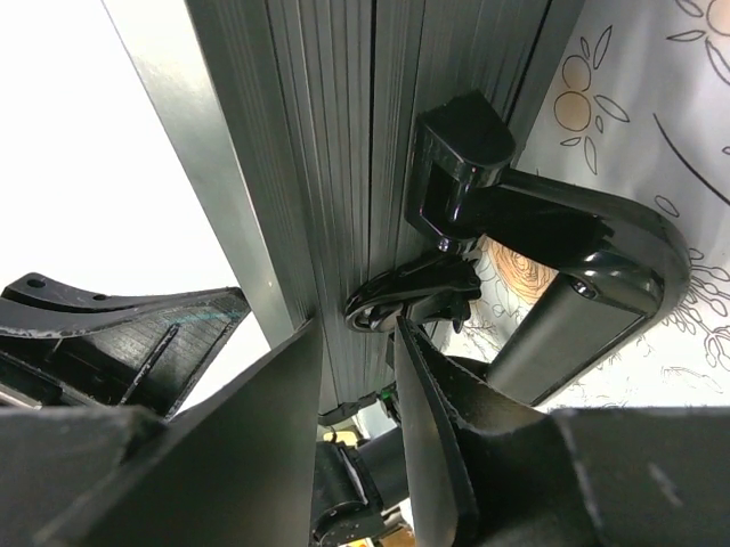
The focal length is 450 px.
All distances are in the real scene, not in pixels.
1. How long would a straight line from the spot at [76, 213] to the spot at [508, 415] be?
About 52.1 cm.
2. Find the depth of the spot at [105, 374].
Depth: 22.0 cm.
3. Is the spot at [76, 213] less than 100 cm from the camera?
yes
